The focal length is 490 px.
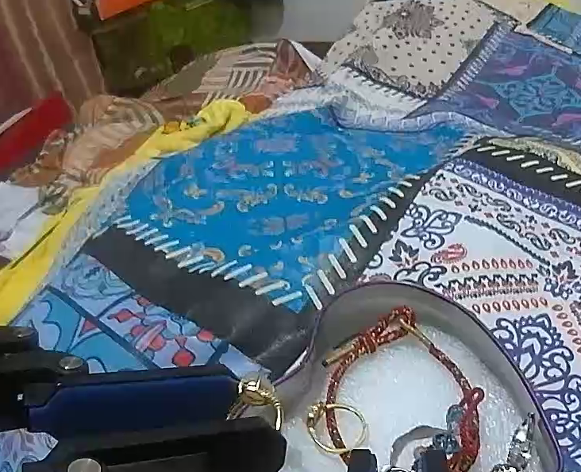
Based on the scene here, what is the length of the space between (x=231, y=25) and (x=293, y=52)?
788 mm

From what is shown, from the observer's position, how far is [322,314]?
6.81 inches

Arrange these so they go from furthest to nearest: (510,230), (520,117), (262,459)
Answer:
(520,117) > (510,230) > (262,459)

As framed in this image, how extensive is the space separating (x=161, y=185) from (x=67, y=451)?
0.872 ft

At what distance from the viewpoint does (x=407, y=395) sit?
154mm

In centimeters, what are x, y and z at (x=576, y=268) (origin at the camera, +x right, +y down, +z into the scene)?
(14.3, 1.1, 21.7)

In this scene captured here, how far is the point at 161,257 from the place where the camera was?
0.28m

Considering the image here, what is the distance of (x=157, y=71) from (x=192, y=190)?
1453 mm

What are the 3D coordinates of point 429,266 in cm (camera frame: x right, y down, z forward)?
(6.5, 1.4, 22.5)

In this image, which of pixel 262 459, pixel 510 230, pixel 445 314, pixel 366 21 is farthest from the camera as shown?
pixel 366 21

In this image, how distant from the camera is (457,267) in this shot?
21.8 centimetres

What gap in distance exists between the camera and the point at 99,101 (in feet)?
3.60

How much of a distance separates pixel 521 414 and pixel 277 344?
0.383 ft

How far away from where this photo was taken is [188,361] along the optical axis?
21.7cm

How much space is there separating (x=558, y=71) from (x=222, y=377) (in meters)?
0.58

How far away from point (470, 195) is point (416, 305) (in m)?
0.11

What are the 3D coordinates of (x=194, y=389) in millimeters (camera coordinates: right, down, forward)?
(-26, 39, 124)

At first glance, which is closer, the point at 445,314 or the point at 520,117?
the point at 445,314

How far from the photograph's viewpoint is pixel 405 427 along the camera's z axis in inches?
5.66

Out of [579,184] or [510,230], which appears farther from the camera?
[579,184]

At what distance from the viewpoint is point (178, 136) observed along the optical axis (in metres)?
0.63

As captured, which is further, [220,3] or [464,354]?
[220,3]

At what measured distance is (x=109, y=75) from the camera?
5.776 ft
